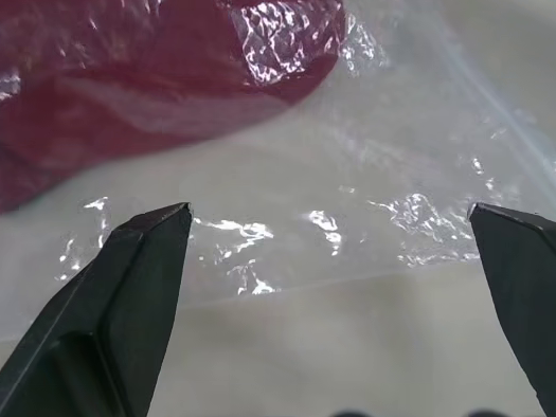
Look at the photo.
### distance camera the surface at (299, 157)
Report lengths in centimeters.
14.5

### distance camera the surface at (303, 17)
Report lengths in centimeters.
14.7

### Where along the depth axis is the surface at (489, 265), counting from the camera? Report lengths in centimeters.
9.1

